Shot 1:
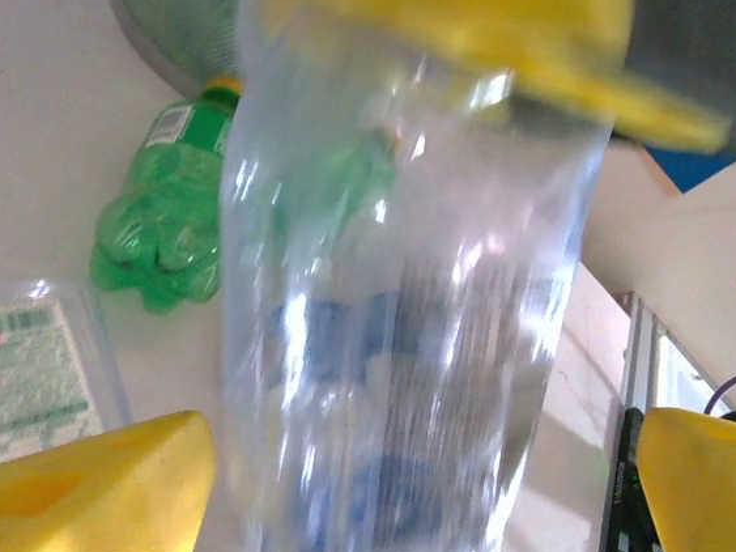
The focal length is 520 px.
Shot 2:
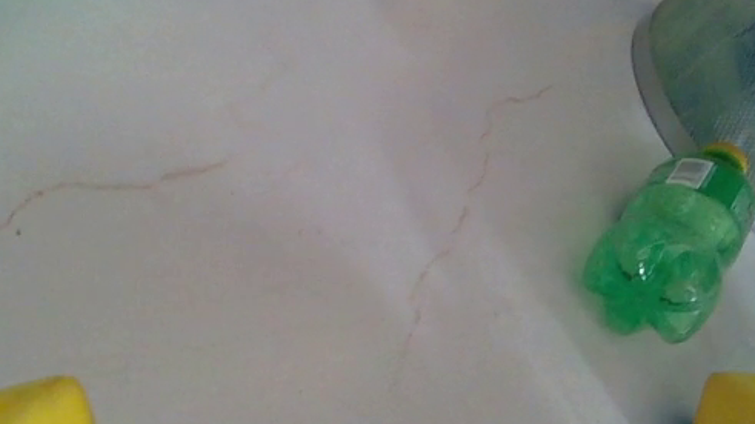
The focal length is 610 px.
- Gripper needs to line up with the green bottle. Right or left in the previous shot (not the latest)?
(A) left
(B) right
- A
